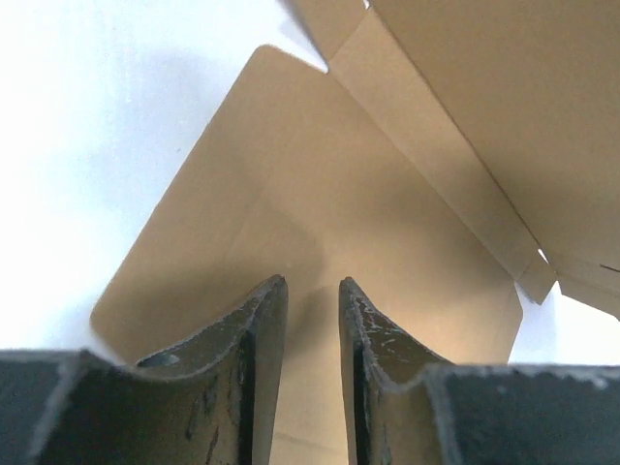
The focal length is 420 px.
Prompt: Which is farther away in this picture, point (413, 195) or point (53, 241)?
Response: Point (413, 195), by depth.

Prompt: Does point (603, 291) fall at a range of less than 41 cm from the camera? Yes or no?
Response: yes

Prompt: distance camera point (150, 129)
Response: It's roughly 12.7 cm from the lens.

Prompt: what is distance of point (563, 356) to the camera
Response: Somewhere near 32.9 cm.

